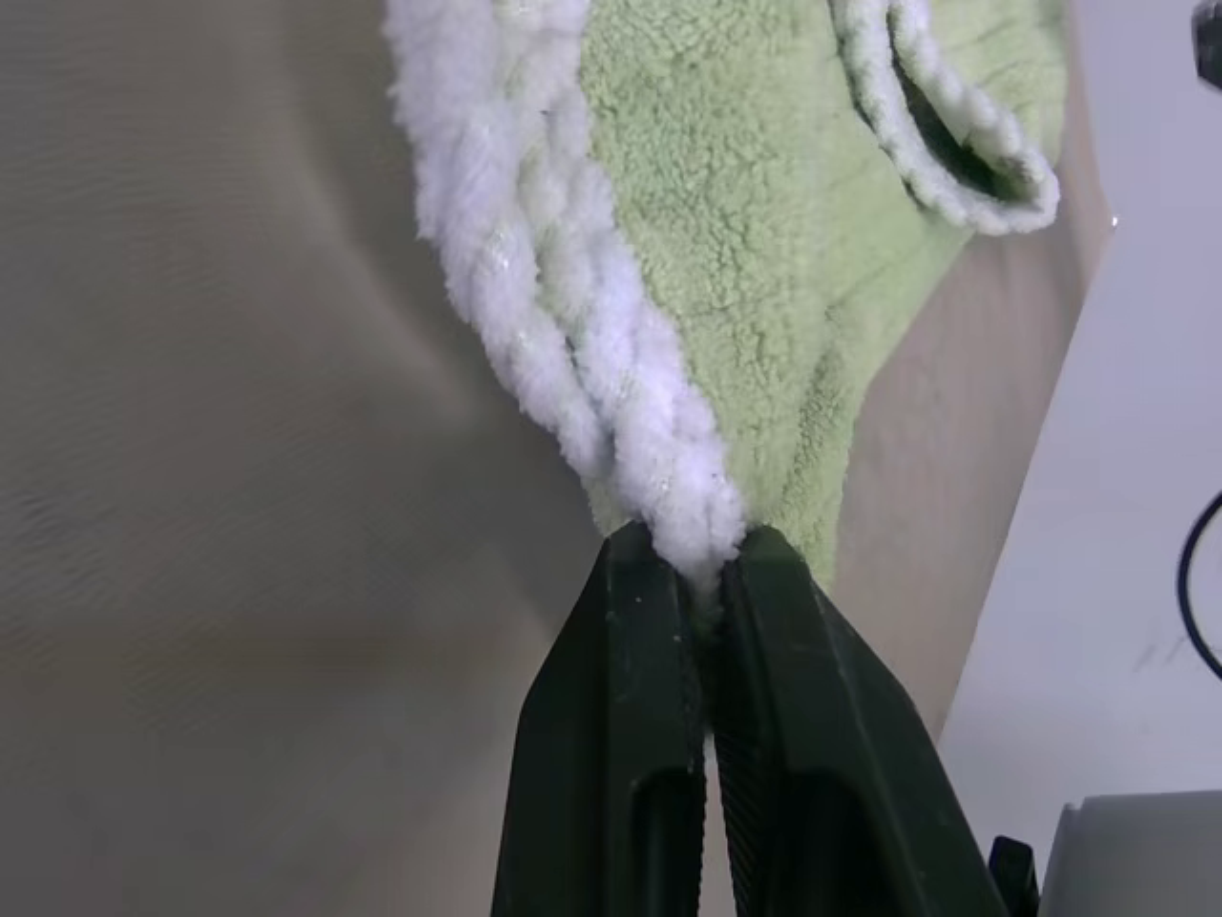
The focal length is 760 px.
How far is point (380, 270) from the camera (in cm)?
8.7
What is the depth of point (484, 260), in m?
0.080
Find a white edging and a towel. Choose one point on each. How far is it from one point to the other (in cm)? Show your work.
White edging: pixel (569, 373), depth ~ 8.1 cm
Towel: pixel (694, 209), depth ~ 9.3 cm
Difference in the image plane ~ 2.6 cm
Depth difference = 9.3 - 8.1 = 1.2 cm
Total distance = sqrt(difference in the image plane**2 + depth difference**2) = sqrt(2.6**2 + 1.2**2) = 2.9 cm
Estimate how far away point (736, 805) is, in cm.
7.1
